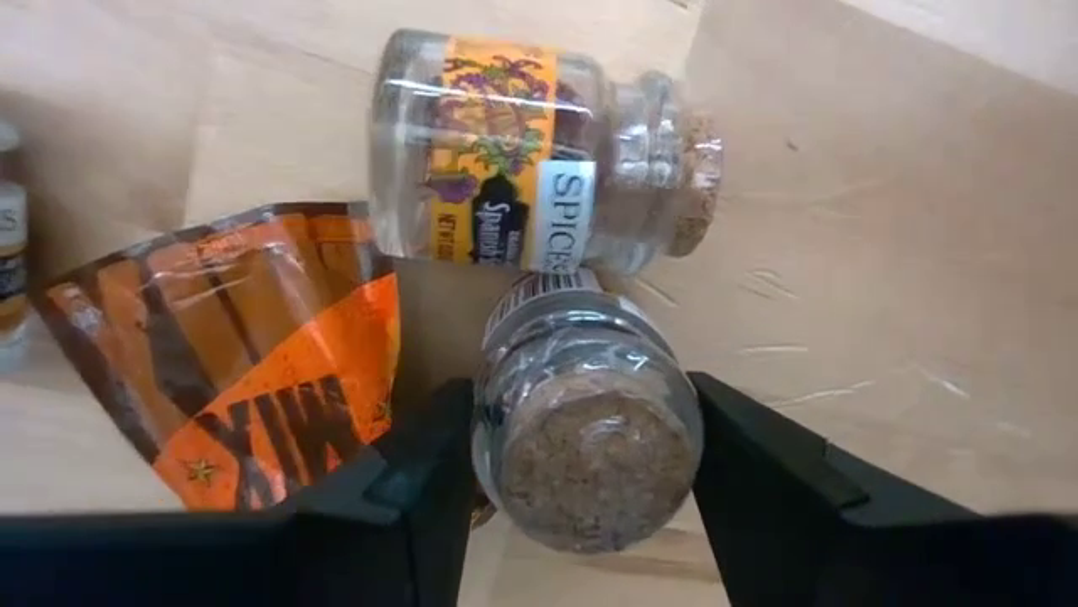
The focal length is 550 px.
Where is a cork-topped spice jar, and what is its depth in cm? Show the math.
Pixel: (548, 166)
Endpoints: (370, 139), (720, 177)
Size in the image = sqrt((720 - 370)^2 + (177 - 139)^2) = 352 px
Real size ≈ 5.9 cm
Depth = focal length * real size / size in the image = 550 * 5.9 / 352 = 9.2 cm
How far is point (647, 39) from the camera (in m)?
0.121
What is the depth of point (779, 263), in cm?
13.7
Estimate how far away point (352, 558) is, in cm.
4.3
